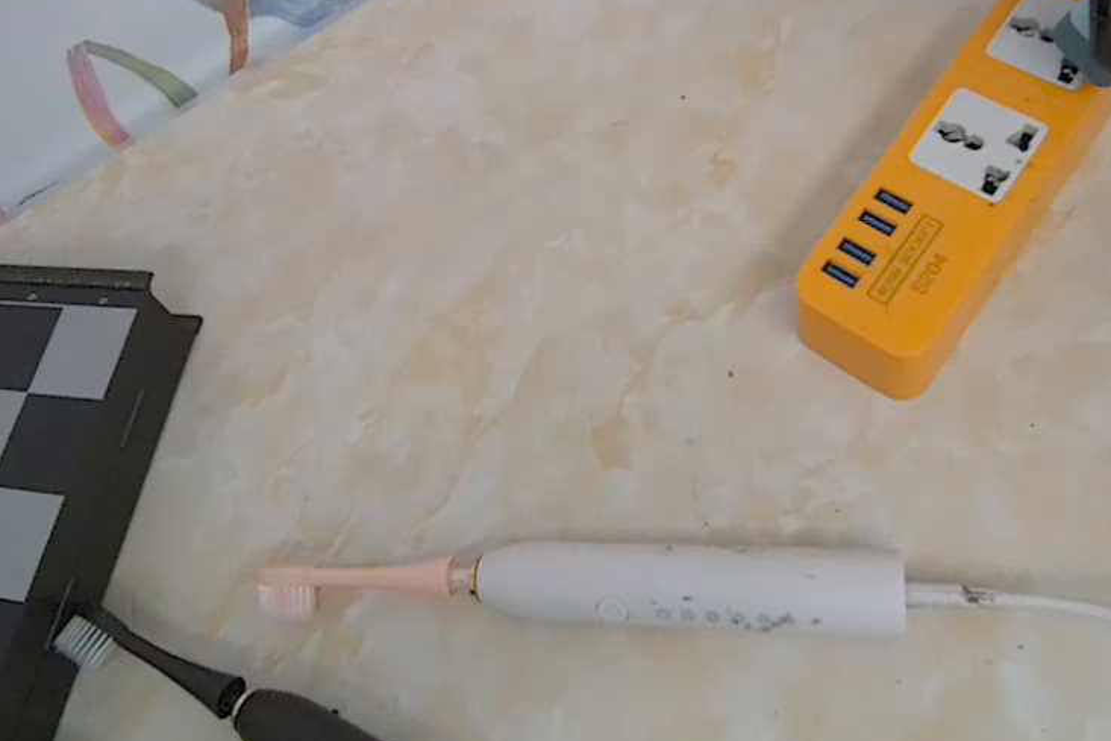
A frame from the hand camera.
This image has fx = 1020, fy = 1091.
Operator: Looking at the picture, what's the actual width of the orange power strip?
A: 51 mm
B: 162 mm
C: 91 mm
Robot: A
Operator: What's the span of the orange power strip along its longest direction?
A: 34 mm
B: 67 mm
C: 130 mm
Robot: C
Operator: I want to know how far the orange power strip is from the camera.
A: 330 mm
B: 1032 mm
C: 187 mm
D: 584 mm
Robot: A
